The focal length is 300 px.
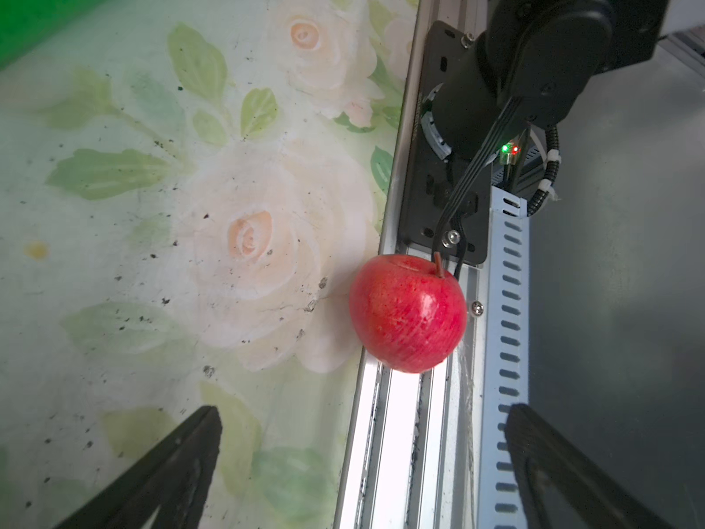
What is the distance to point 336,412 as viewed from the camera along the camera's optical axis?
0.175 m

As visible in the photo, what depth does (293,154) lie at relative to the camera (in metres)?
0.198

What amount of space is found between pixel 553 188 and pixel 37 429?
1.218ft

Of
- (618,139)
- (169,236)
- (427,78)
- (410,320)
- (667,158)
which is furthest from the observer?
(667,158)

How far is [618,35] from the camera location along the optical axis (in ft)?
0.418

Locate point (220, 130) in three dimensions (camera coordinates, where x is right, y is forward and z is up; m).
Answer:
(-0.082, 0.187, 0.078)

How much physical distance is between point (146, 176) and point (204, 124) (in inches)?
1.74

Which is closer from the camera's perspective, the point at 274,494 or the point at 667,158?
the point at 274,494

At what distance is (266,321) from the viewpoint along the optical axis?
0.566ft

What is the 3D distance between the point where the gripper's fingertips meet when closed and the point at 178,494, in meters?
0.054

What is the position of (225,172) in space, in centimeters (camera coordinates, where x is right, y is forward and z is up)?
(-7.6, 18.3, 5.3)

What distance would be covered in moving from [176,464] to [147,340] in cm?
9.7

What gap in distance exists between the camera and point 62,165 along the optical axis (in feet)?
0.524

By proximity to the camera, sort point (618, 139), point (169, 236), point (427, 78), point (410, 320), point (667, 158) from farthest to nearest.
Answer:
point (667, 158)
point (618, 139)
point (427, 78)
point (169, 236)
point (410, 320)

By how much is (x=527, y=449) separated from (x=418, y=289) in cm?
7.7

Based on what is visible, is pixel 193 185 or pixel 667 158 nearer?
pixel 193 185

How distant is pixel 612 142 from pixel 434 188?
0.262 meters

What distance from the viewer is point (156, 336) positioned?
0.156 meters

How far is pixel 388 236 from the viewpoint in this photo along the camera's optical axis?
20.7 centimetres

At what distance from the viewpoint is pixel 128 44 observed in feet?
0.596

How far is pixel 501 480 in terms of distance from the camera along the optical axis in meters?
0.196

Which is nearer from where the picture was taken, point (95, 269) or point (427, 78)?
point (95, 269)

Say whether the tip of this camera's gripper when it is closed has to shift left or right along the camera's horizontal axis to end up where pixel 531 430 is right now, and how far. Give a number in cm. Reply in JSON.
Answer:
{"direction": "right", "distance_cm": 4.5}

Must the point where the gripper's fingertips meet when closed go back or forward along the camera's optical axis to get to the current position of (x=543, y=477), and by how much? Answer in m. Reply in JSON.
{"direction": "back", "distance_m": 0.018}

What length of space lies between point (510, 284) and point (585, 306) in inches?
3.26

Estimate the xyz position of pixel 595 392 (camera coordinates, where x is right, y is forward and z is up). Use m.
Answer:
(0.198, 0.233, -0.097)

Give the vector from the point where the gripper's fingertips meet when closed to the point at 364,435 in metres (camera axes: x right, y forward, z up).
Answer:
(0.003, 0.081, -0.046)
